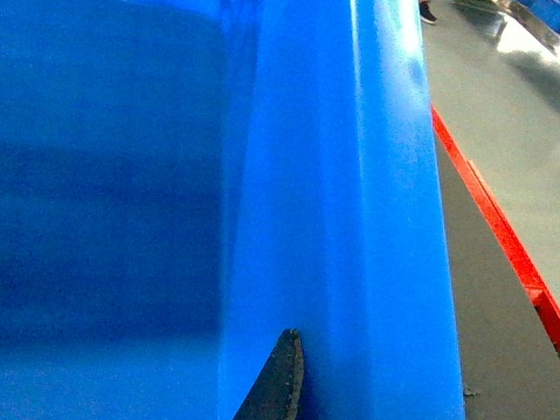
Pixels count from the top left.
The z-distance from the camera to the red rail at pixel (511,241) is 22.2 inches.
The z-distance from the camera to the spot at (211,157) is 9.6 inches.
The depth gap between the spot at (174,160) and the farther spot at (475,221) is 10.5 inches.
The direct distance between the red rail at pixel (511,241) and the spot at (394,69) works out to 21.8 inches.
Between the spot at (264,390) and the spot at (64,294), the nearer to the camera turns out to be the spot at (264,390).
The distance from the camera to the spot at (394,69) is 3.3 inches.
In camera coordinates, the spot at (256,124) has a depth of 6.3 inches.
